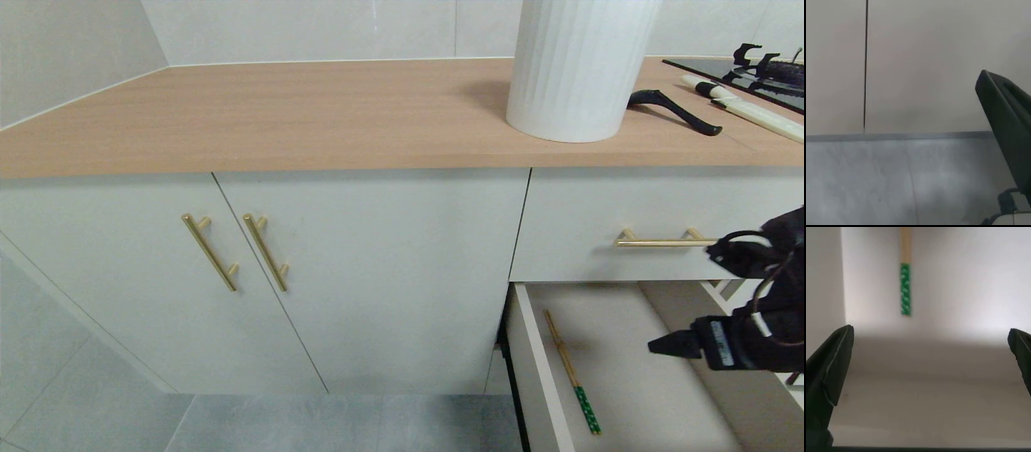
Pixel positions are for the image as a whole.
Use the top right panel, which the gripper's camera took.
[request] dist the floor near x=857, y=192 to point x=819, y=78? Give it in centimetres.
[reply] The distance is about 31.1 centimetres.
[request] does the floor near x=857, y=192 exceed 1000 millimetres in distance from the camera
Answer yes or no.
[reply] No
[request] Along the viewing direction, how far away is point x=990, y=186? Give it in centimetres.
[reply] The depth is 76.1 centimetres.
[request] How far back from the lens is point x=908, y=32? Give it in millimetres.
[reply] Looks like 458 millimetres.
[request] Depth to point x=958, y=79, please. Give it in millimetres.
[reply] Roughly 569 millimetres.
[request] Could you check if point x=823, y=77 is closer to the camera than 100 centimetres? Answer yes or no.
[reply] Yes
